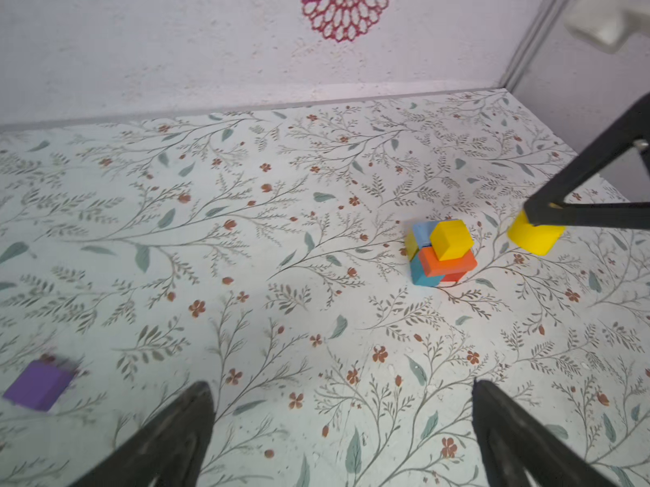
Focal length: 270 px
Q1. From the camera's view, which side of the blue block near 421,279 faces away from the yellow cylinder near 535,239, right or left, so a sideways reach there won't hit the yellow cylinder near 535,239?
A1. left

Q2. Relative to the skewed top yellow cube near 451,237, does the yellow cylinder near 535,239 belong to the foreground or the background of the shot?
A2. the foreground

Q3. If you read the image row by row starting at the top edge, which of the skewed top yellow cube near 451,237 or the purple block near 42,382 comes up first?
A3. the skewed top yellow cube

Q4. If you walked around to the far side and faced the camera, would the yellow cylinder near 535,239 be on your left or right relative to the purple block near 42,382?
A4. left

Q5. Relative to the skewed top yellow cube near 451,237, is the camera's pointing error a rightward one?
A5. no

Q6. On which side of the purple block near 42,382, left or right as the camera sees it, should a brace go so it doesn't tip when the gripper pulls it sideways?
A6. right

